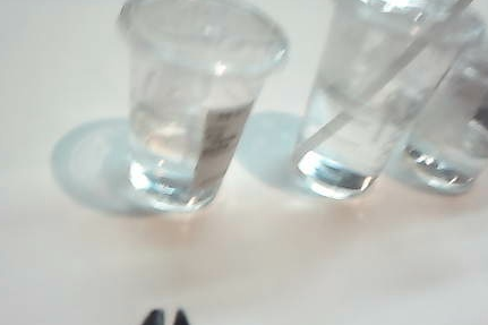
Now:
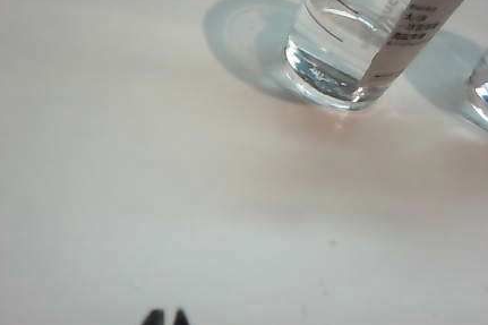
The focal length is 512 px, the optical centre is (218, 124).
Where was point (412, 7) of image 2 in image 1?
[208, 130]
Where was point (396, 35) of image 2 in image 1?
[205, 151]
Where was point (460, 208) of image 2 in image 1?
[295, 277]
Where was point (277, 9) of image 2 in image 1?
[122, 128]
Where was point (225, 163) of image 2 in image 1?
[82, 297]
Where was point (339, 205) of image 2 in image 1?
[189, 307]
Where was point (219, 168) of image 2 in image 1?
[76, 303]
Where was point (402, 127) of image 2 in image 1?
[241, 214]
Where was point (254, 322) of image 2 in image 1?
out of view
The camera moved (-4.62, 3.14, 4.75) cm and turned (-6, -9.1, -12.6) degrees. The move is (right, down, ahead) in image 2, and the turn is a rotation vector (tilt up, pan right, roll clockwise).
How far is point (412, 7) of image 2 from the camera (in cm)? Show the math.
Match in image 1: (208, 130)
Lens distortion: small
With the camera's turn undone = (208, 130) rotated by (6, 9.1, 12.6) degrees = (294, 83)
Parallax in x = 294 − 412 = -118 px
Pixels from centre = 294 − 218 = 76 px
Depth = (focal length × move right − pixels from centre × move ahead) / parallax = (512 × (-4.62) − 76 × 4.75) / (-118) = (-2365.44 − 361) / (-118) = -2726.44 / (-118) = 23.1 cm
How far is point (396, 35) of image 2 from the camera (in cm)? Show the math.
Match in image 1: (205, 151)
Lens distortion: small
With the camera's turn undone = (205, 151) rotated by (6, 9.1, 12.6) degrees = (286, 103)
Parallax in x = 286 − 396 = -110 px
Pixels from centre = 286 − 218 = 68 px
Depth = (focal length × move right − pixels from centre × move ahead) / parallax = (512 × (-4.62) − 68 × 4.75) / (-110) = (-2365.44 − 323) / (-110) = -2688.44 / (-110) = 24.4 cm
